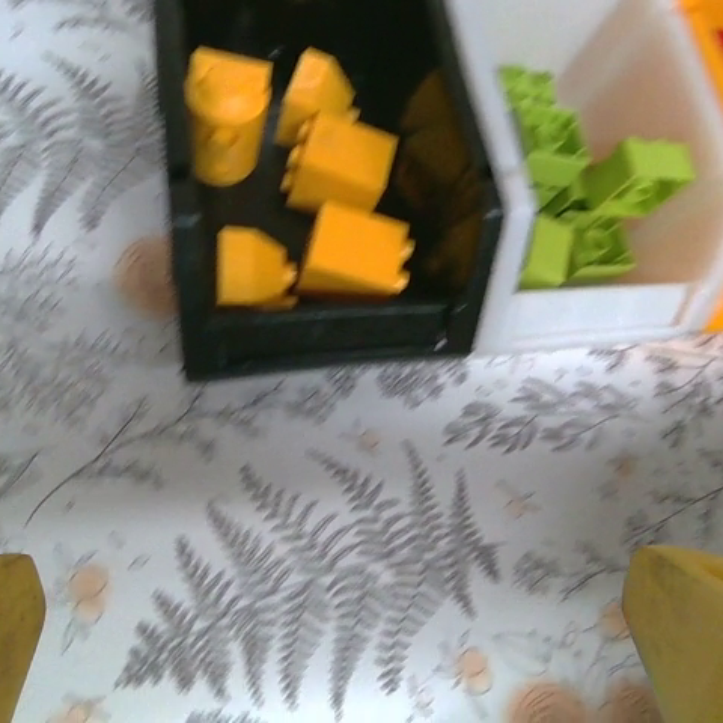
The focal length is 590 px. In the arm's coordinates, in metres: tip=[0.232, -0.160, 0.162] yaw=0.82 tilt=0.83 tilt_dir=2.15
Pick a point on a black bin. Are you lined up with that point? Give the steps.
Black bin: pixel (392, 44)
Going straight down, the gripper lands at: (238, 578)
Offset right in the image: about 0.061 m
Offset up in the image: about 0.238 m
Image right, in the arm's axes = (cos(yaw), sin(yaw)) = (cos(0.82), sin(0.82)) = (0.682, 0.731)
Image up, in the arm's axes = (-sin(yaw), cos(yaw)) = (-0.731, 0.682)
Move = offset right * image right + offset up * image up = 0.061 * (0.682, 0.731) + 0.238 * (-0.731, 0.682) = (-0.132, 0.207) m
Goal = tip + move = (0.232, -0.160) + (-0.132, 0.207) = (0.100, 0.047) m
Distance to move = sqrt((-0.132)^2 + 0.207^2) = 0.246 m
Lined up (within 0.02 m)? 0.246 >= 0.02, so no
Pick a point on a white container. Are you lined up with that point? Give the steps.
White container: pixel (622, 59)
Going straight down, the gripper lands at: (238, 578)
Offset right in the image: about 0.181 m
Offset up in the image: about 0.244 m
Image right, in the arm's axes = (cos(yaw), sin(yaw)) = (cos(0.82), sin(0.82)) = (0.682, 0.731)
Image up, in the arm's axes = (-sin(yaw), cos(yaw)) = (-0.731, 0.682)
Move = offset right * image right + offset up * image up = 0.181 * (0.682, 0.731) + 0.244 * (-0.731, 0.682) = (-0.055, 0.299) m
Goal = tip + move = (0.232, -0.160) + (-0.055, 0.299) = (0.177, 0.139) m
Distance to move = sqrt((-0.055)^2 + 0.299^2) = 0.304 m
Lined up (within 0.02 m)? 0.304 >= 0.02, so no
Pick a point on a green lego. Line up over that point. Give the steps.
Green lego: pixel (645, 172)
Going straight down, the gripper lands at: (238, 578)
Offset right in the image: about 0.164 m
Offset up in the image: about 0.163 m
Image right, in the arm's axes = (cos(yaw), sin(yaw)) = (cos(0.82), sin(0.82)) = (0.682, 0.731)
Image up, in the arm's axes = (-sin(yaw), cos(yaw)) = (-0.731, 0.682)
Move = offset right * image right + offset up * image up = 0.164 * (0.682, 0.731) + 0.163 * (-0.731, 0.682) = (-0.007, 0.231) m
Goal = tip + move = (0.232, -0.160) + (-0.007, 0.231) = (0.225, 0.071) m
Distance to move = sqrt((-0.007)^2 + 0.231^2) = 0.231 m
Lined up before moving (within 0.02 m)? 0.231 >= 0.02, so no
